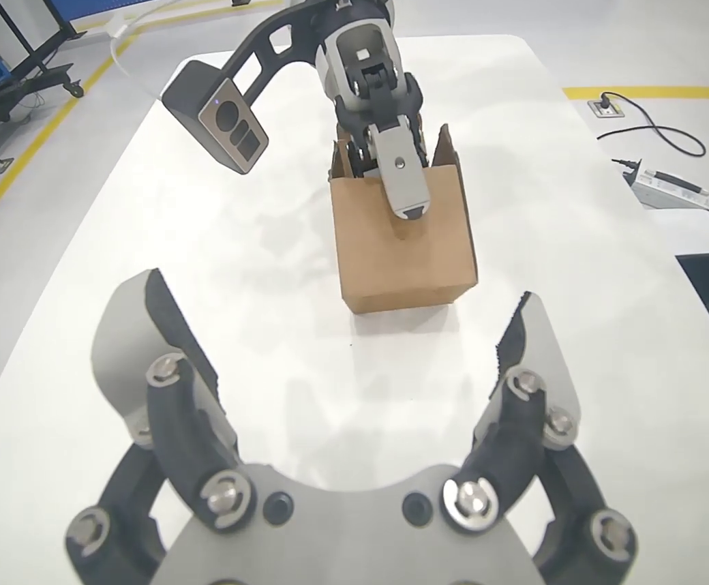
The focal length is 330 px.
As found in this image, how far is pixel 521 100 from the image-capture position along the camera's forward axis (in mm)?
417

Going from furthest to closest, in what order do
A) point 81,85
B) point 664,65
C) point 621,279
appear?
point 81,85, point 664,65, point 621,279

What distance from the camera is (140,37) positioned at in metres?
2.285

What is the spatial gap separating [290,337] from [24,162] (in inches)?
88.22

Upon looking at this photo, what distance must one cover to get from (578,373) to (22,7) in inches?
156.66

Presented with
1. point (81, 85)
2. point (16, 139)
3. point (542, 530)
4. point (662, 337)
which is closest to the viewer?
point (542, 530)

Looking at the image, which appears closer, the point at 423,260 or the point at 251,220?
the point at 423,260

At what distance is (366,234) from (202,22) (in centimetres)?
310.8

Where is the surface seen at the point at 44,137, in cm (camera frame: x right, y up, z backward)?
(-173.8, 86.5, -166.9)

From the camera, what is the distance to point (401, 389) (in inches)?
9.29

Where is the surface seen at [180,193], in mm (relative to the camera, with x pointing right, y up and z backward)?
(-197, 113, -361)

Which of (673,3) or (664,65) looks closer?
(664,65)

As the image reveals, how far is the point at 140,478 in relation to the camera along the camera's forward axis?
0.249 ft

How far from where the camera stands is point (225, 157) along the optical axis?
0.685ft

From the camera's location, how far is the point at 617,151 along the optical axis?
1194 mm

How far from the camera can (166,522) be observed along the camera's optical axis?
199 mm

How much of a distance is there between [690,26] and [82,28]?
14.860 feet

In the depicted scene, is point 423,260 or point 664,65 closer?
point 423,260

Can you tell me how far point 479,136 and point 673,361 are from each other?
11.63 inches

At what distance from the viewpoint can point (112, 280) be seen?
0.998 feet

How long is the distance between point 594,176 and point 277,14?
343 mm

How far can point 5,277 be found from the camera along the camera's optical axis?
1160 mm

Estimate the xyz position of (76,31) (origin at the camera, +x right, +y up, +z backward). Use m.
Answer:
(-2.451, 2.290, -2.533)
